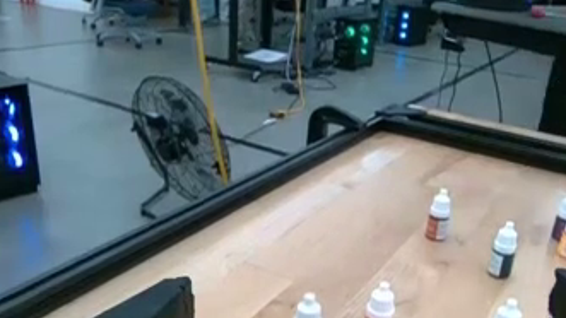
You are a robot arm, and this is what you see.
The spot at pixel 81,185 is at a depth of 2.35m.
The estimated depth of the spot at pixel 255,7 from the camera is 3.71m.
Along the camera's viewing axis, the spot at pixel 144,115 is 2.15m out.
As for the spot at pixel 226,188 and the spot at pixel 7,257, the farther away is the spot at pixel 7,257.
Looking at the spot at pixel 315,7 and the spot at pixel 204,216, the one further back is the spot at pixel 315,7.
